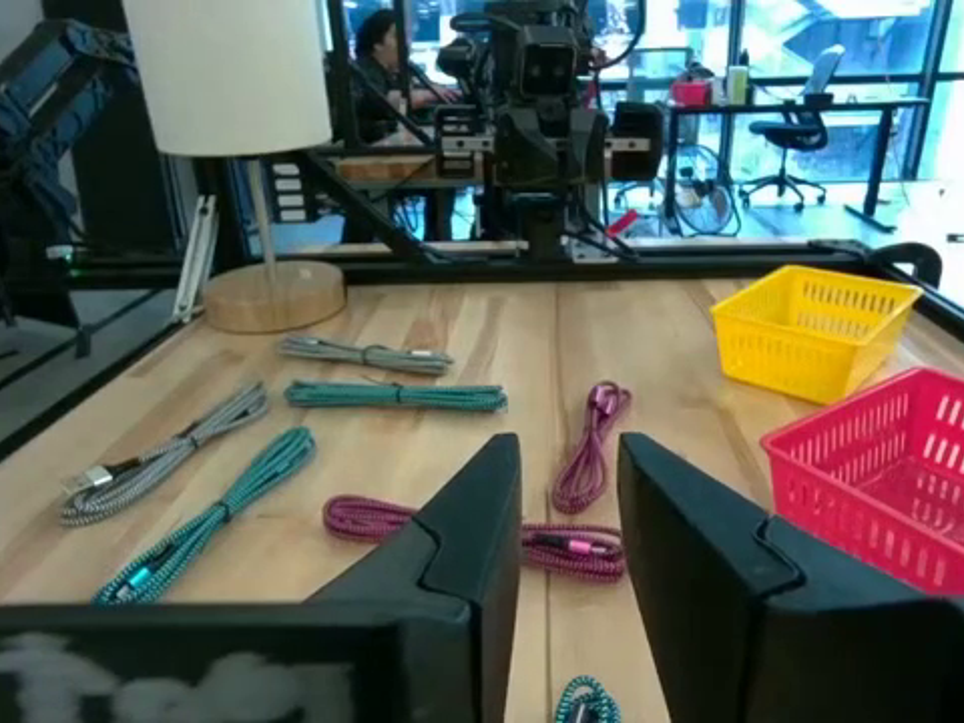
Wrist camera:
(1) If I flick the red basket @ column 940, row 474 sideways toward whichever left-or-right border of the image is farthest, does it go left or right?
Solution: left
(2) After flipping this image so top swaps with bottom, is the yellow basket @ column 838, row 340 on the right or left?
Solution: right
(3) To centre the red basket @ column 940, row 474 in the photo, should the camera be panned left or right?
Solution: right
